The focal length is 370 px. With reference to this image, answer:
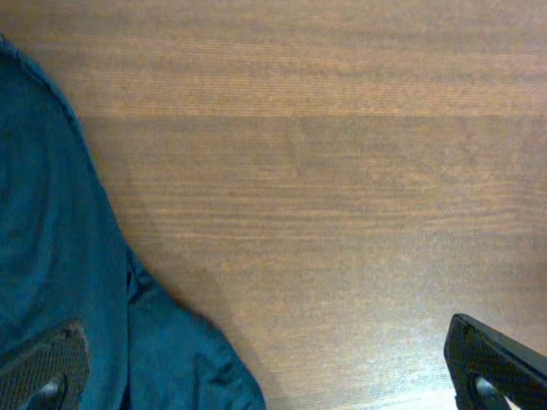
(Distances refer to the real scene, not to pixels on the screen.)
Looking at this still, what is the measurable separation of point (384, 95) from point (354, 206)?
0.106 m

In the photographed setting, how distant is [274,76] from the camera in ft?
1.064

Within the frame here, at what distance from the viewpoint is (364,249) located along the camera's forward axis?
0.314 meters

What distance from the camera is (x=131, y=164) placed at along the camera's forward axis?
0.994 ft

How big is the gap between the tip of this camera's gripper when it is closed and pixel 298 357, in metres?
0.223

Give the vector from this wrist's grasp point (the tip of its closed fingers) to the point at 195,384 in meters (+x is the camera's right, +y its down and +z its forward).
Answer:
(-0.055, 0.098, 0.174)

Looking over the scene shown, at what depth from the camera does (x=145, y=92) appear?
0.311 meters

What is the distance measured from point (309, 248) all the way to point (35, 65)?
254 mm

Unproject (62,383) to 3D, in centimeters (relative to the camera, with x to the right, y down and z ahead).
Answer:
(-4.8, 4.1, 8.3)

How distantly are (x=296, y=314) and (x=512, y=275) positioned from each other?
0.638 feet

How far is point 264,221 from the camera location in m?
0.308

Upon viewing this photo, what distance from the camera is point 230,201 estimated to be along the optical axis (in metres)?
0.308

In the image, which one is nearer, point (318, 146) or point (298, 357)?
point (298, 357)

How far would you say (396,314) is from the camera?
1.017 feet

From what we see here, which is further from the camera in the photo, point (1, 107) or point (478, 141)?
point (478, 141)

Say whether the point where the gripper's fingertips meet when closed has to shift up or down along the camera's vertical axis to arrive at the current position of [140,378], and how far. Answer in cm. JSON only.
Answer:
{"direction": "down", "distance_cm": 9.0}

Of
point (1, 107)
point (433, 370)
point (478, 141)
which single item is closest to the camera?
point (1, 107)

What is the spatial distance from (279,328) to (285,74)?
0.710 ft

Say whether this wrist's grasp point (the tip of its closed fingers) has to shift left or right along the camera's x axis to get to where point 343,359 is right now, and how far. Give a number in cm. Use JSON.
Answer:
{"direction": "right", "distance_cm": 5.9}

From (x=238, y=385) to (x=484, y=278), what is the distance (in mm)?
227

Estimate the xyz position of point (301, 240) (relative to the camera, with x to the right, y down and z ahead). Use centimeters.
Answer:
(2.3, 3.0, 31.0)

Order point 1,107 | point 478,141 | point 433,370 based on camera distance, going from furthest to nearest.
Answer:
point 478,141 > point 433,370 > point 1,107

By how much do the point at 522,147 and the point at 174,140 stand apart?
1.029ft

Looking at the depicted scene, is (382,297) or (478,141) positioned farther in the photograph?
(478,141)

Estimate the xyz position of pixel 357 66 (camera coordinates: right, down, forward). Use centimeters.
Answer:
(7.5, -12.5, 33.3)

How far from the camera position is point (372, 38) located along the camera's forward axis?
338 mm

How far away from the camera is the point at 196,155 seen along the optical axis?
309 millimetres
